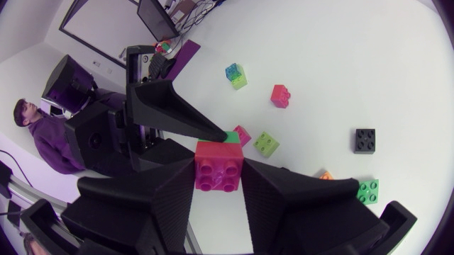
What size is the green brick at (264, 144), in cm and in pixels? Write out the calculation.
Physical span ~ 3.5 cm
Endpoints: (257, 138), (273, 151)
Apparent span = sqrt((273 - 257)**2 + (151 - 138)**2) = 21 px
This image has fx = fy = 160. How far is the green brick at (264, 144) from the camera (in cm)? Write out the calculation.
Depth = focal length * physical span / apparent span = 160 * 3.5 / 21 = 26.7 cm
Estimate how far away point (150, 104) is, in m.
0.12
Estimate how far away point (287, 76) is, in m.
0.30
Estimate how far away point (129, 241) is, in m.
0.03
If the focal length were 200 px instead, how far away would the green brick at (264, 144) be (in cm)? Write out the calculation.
Depth = focal length * physical span / apparent span = 200 * 3.5 / 21 = 33.3 cm
